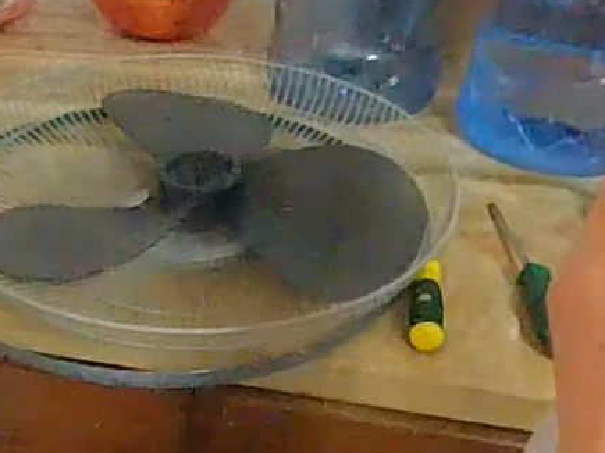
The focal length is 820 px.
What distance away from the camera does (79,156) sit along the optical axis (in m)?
0.83

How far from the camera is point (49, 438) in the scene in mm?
876

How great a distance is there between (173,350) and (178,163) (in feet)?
0.56

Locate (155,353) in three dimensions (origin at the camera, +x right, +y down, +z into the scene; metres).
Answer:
(-0.120, 0.102, 0.636)

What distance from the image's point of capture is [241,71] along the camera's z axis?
1.07 meters

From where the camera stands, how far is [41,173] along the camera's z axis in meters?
0.79

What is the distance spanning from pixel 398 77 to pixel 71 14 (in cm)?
46.6

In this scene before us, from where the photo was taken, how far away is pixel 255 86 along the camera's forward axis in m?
1.06

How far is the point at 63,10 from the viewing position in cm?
112.1

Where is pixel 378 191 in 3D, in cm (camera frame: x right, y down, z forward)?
(6.3, -2.9, 74.6)

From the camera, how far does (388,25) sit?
94.3cm

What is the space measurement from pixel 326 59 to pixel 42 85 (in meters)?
0.34

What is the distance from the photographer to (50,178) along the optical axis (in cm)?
79.2

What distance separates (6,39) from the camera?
41.27 inches

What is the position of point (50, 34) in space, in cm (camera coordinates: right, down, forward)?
(-33.8, -25.3, 107.6)
